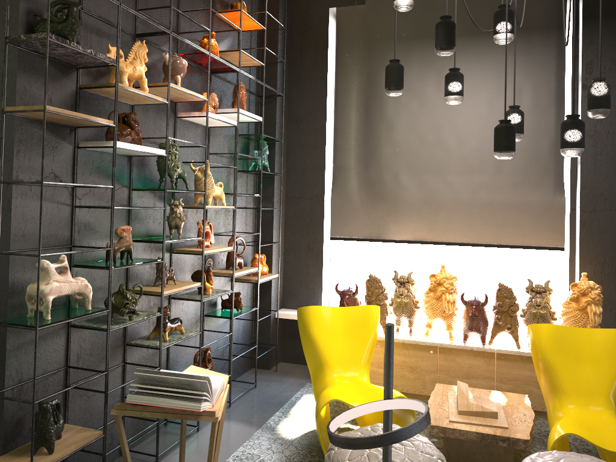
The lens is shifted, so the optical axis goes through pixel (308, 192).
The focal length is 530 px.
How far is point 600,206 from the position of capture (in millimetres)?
4464

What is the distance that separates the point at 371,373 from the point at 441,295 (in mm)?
954

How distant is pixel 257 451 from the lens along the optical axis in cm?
353

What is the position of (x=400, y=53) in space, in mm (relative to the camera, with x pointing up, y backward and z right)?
(1368, -5252, 917)

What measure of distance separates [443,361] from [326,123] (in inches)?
101

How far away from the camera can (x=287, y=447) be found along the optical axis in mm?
3602

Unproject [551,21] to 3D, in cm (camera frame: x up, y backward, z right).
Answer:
(155, -483, 222)

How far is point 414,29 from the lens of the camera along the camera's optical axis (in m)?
5.22

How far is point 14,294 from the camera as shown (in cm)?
264

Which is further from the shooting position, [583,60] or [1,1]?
[583,60]

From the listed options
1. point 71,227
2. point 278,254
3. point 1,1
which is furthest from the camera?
point 278,254

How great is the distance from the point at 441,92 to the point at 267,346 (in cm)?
302

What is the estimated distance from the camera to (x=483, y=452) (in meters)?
3.38

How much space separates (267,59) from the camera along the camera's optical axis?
5.40m

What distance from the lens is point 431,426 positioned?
130 inches

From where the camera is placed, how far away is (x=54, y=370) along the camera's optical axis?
9.47ft

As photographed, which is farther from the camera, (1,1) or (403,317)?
(403,317)

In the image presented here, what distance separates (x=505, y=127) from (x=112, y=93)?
7.62ft

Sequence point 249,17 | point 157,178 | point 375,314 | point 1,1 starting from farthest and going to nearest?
1. point 249,17
2. point 375,314
3. point 157,178
4. point 1,1

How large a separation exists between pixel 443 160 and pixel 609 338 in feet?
7.10

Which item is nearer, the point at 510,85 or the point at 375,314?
the point at 375,314

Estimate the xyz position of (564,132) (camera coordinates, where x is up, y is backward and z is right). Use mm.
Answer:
(334, -2944, 1419)

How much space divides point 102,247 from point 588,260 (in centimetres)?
383
